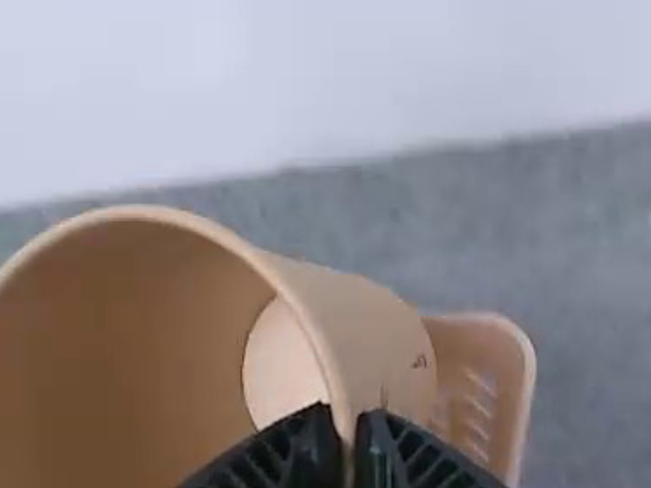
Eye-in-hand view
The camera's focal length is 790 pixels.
Q1. Distance of the spot at pixel x=513, y=86 from the lens?
Options: 2.025m | 0.241m | 0.996m | 0.490m
A1. 0.490m

Q2. 0.3m — is the spot at pixel x=430, y=81 closer than that to the camera?
Options: No | Yes
A2. No

Q3. How far are the spot at pixel x=378, y=250 and the spot at pixel x=532, y=452 from each other?
Options: 0.145m | 0.094m
A3. 0.145m

Q4. The spot at pixel x=532, y=452 or the spot at pixel x=139, y=2: which one is nearer the camera?
Options: the spot at pixel x=139, y=2 | the spot at pixel x=532, y=452
A4. the spot at pixel x=532, y=452

Q5. is the spot at pixel x=223, y=21 closer than 0.3m to the camera
Options: No | Yes
A5. No

Q6. Between the spot at pixel x=139, y=2 and the spot at pixel x=513, y=86, what's the distance?
Options: 0.222m | 0.138m | 0.053m | 0.086m
A6. 0.222m

Q7. Compute the depth of the spot at pixel x=378, y=250 in camera coordinates.
Options: 0.447m | 0.223m
A7. 0.447m

Q8. From the camera's point of view, is the spot at pixel x=567, y=420 more than 0.2m away?
Options: Yes | No
A8. Yes

